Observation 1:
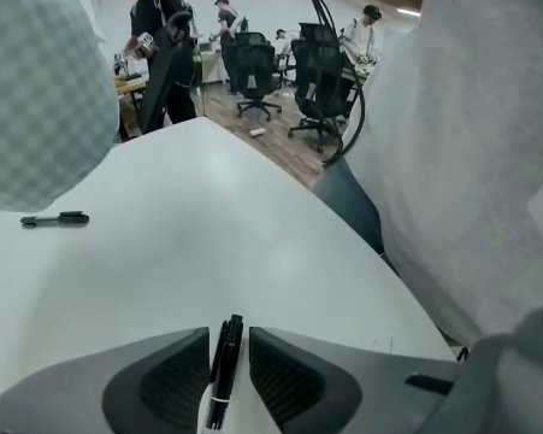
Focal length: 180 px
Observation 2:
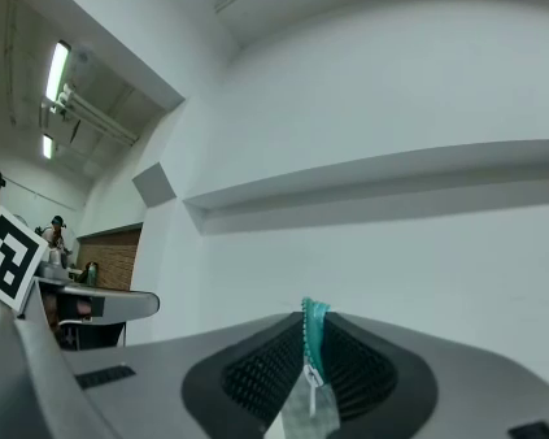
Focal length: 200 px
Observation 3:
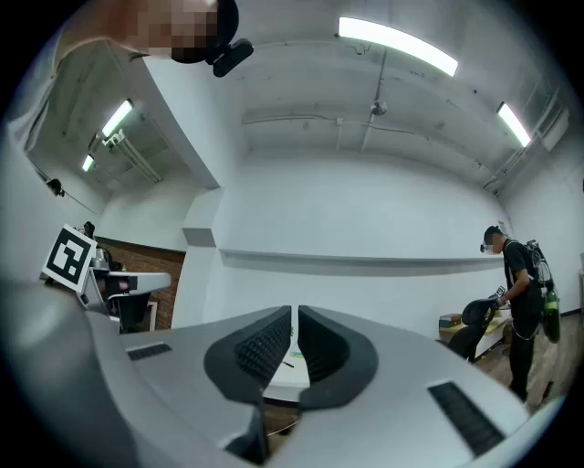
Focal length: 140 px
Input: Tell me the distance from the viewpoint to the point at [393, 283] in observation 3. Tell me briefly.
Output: I'd estimate 120.1 cm.
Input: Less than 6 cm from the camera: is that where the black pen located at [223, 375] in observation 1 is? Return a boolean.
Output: false
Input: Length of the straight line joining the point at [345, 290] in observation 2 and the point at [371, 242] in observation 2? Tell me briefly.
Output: Looks like 18.5 cm.
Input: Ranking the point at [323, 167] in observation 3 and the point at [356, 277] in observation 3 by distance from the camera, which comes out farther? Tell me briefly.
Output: The point at [323, 167] in observation 3.
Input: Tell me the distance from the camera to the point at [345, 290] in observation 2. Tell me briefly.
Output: I'd estimate 60.2 cm.
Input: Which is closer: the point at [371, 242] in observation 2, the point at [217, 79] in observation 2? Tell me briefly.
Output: The closer one is the point at [371, 242] in observation 2.
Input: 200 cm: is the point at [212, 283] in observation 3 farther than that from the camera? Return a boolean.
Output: false
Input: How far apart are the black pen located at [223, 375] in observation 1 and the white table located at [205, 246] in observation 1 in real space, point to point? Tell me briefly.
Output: The distance is about 9.6 cm.
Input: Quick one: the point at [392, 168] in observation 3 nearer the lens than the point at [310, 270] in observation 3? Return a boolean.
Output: false
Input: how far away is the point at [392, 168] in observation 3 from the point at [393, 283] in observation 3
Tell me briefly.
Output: My estimate is 161.6 cm.
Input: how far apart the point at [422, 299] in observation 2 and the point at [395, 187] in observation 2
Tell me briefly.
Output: roughly 39.2 cm
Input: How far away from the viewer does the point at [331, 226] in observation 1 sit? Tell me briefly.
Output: It's about 18.4 cm away.
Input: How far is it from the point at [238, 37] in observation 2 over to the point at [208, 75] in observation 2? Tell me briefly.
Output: Best guess: 69.8 cm.
